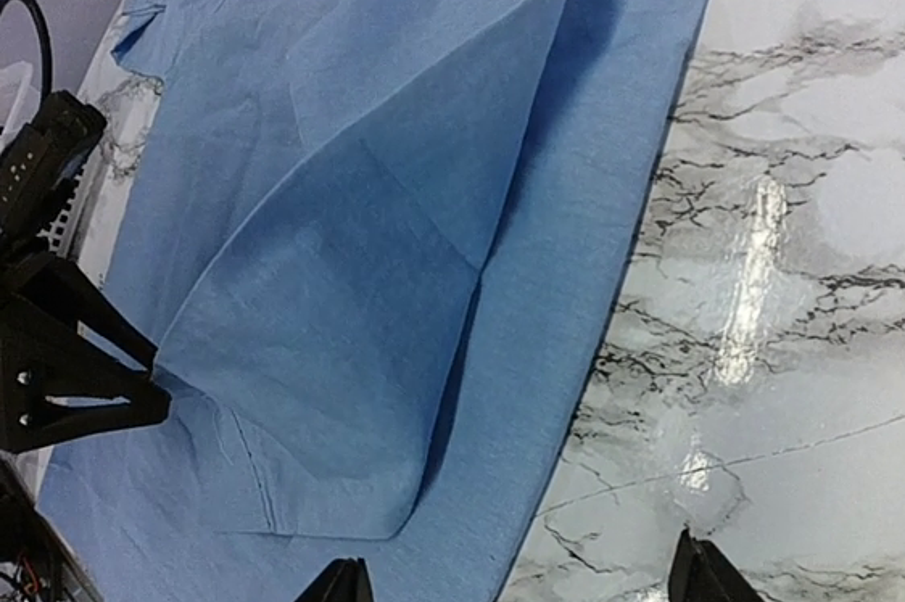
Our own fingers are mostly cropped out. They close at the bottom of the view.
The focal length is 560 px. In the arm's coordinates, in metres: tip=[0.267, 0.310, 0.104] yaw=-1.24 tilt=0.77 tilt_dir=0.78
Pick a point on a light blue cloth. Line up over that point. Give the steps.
Light blue cloth: pixel (301, 255)
Going straight down, the gripper lands at: (612, 513)
Gap right in the image ≈ -0.078 m
Gap up in the image ≈ 0.082 m
Image right, in the arm's axes = (cos(yaw), sin(yaw)) = (cos(-1.24), sin(-1.24)) = (0.325, -0.946)
Image up, in the arm's axes = (-sin(yaw), cos(yaw)) = (0.946, 0.325)
Move = gap right · image right + gap up · image up = -0.078 · (0.325, -0.946) + 0.082 · (0.946, 0.325) = (0.052, 0.100) m
Goal = tip + move = (0.267, 0.310) + (0.052, 0.100) = (0.319, 0.410) m
Length of the move = √(0.052² + 0.100²) = 0.113 m
Already lined up (within 0.02 m)? 0.113 ≥ 0.02, so no
